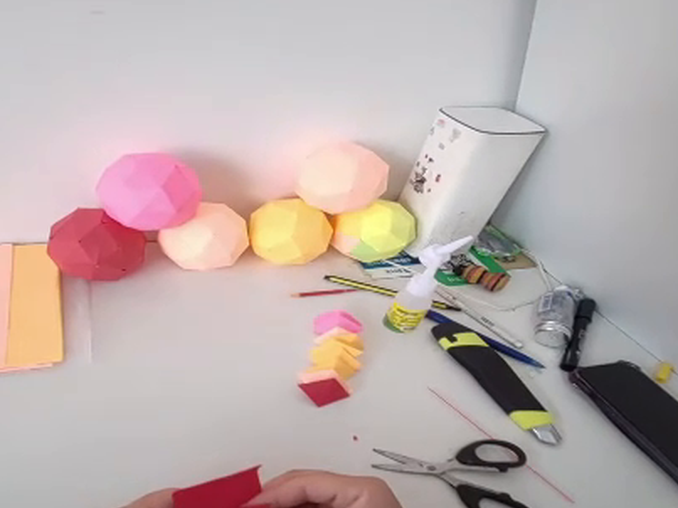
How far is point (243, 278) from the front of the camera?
562mm

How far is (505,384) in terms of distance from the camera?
0.50 meters

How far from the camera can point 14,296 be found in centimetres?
47.2

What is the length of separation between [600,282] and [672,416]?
0.642ft

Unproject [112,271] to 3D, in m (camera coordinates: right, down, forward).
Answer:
(-0.217, 0.022, 0.487)

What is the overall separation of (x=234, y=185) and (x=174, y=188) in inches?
4.57

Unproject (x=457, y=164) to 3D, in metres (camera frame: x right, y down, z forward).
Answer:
(0.115, -0.120, 0.582)

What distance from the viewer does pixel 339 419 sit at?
43.2 centimetres

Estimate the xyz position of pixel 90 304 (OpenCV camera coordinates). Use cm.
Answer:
(-24.0, 6.4, 48.5)

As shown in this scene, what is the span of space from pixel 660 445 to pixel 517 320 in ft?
0.60

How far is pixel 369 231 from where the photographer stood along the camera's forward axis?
1.932 feet

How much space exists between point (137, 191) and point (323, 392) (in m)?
0.28

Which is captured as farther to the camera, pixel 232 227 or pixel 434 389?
pixel 232 227

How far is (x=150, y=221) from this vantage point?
463 mm

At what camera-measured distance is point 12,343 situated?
0.42m

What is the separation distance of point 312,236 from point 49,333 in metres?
0.29

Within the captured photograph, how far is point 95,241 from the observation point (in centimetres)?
46.5

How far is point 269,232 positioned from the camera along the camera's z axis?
565 mm

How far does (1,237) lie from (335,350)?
0.39 meters
